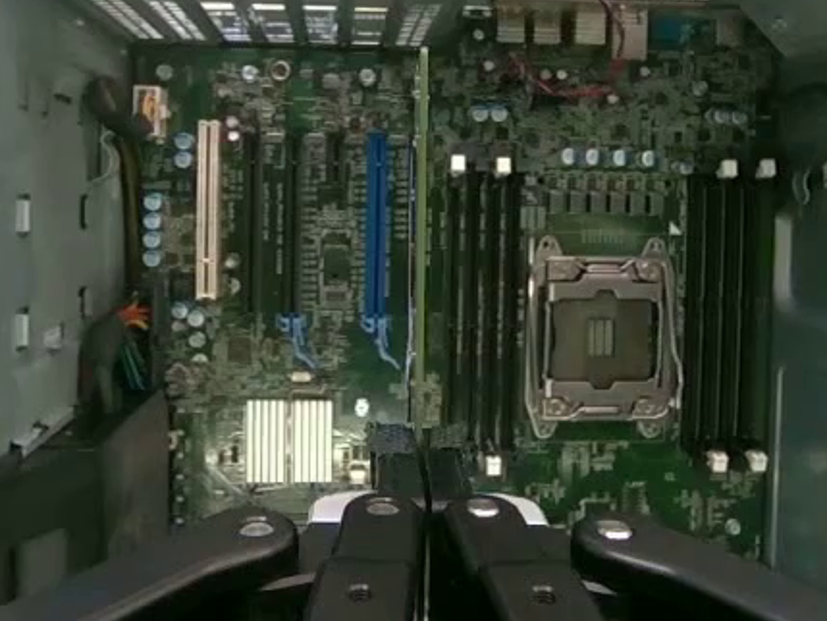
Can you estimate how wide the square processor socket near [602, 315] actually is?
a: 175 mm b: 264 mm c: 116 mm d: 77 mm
d: 77 mm
